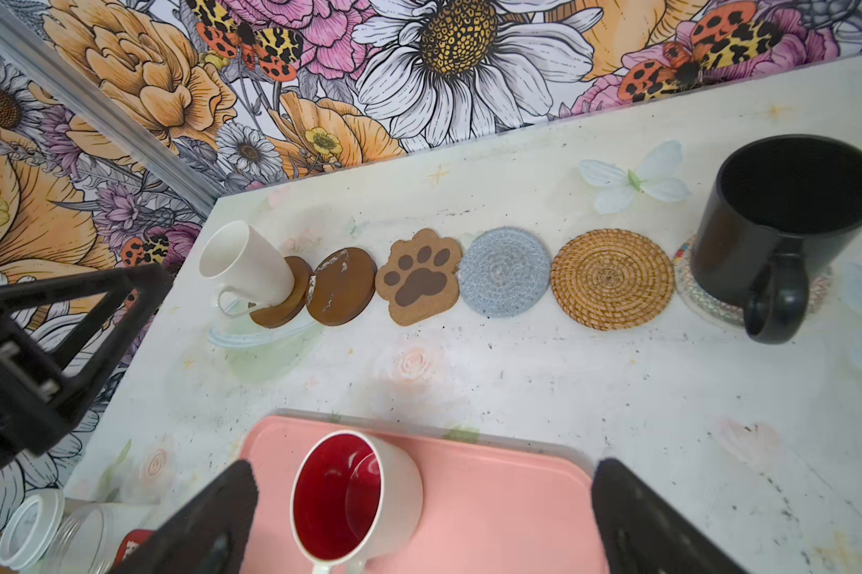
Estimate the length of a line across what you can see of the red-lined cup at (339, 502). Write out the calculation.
Actual size ≈ 10.6 cm
Endpoints: (290, 502), (422, 502)
Apparent size = 422 − 290 = 132 px
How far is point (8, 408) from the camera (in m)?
0.141
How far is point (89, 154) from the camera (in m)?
0.624
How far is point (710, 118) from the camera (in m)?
0.392
